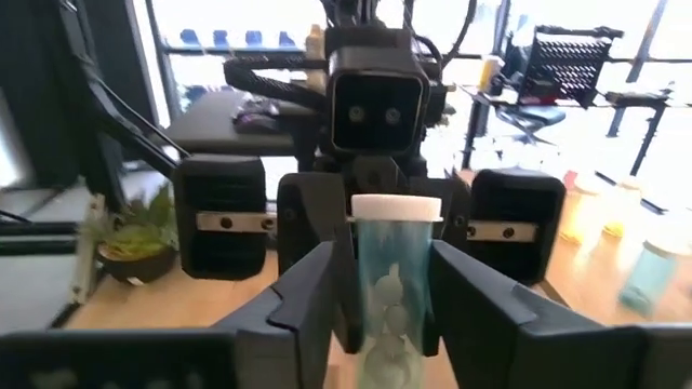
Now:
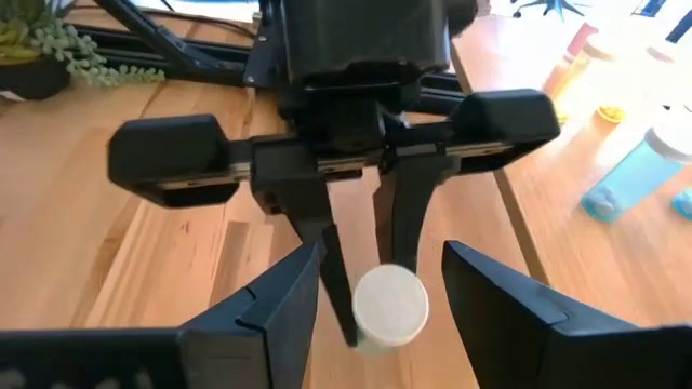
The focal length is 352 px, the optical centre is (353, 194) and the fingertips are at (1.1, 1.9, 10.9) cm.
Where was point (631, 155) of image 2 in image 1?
[641, 259]
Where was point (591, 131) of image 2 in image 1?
[605, 245]
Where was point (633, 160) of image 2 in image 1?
[644, 263]
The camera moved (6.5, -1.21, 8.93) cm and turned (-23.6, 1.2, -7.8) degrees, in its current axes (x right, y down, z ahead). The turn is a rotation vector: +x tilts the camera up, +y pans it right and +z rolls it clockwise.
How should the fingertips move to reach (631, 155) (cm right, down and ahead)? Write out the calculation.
Match in image 1: (641, 259)
Lens distortion: small
With the camera's turn undone = (641, 259) rotated by (23.6, -1.2, 7.8) degrees = (624, 150)
Shift in x = 624 - 631 = -7 px, too small to triangulate
Depth by eye ≈ 19.6 cm
Right of the camera ≈ 15.7 cm
Down from the camera ≈ -2.2 cm
From the fingertips = (right, down, depth) - fingertips = (15.7, -2.2, 19.6) - (1.1, 1.9, 10.9) = (14.6, -4.1, 8.7) cm
Is that point where the fingertips would close? no
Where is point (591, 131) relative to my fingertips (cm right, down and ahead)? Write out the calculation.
Match in image 1: (605, 245)
Lens distortion: small
With the camera's turn undone = (605, 245) rotated by (23.6, -1.2, 7.8) degrees = (596, 132)
Shift in x = 596 - 591 = 5 px, too small to triangulate
Depth by eye ≈ 28.0 cm
Right of the camera ≈ 19.2 cm
Down from the camera ≈ -5.1 cm
From the fingertips = (right, down, depth) - fingertips = (19.2, -5.1, 28.0) - (1.1, 1.9, 10.9) = (18.1, -7.0, 17.1) cm
Is that point where the fingertips would close? no
